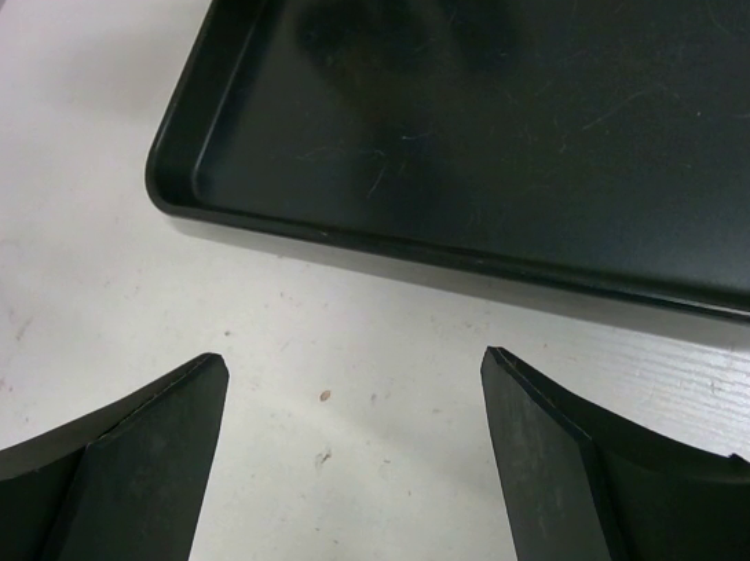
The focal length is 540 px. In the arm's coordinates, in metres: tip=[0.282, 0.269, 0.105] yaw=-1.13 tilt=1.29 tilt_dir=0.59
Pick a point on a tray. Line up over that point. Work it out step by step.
Tray: at (586, 123)
Spot straight below the gripper: (455, 407)
Error right in the image ≈ 0.068 m
Error up in the image ≈ 0.112 m
Image right, in the arm's axes = (cos(yaw), sin(yaw)) = (cos(-1.13), sin(-1.13)) = (0.427, -0.904)
Image up, in the arm's axes = (-sin(yaw), cos(yaw)) = (0.904, 0.427)
Move = error right × image right + error up × image up = 0.068 × (0.427, -0.904) + 0.112 × (0.904, 0.427) = (0.130, -0.014) m
Goal = tip + move = (0.282, 0.269) + (0.130, -0.014) = (0.412, 0.255) m
Length of the move = √(0.130² + (-0.014)²) = 0.131 m
Already lined up (within 0.02 m)? 0.131 ≥ 0.02, so no
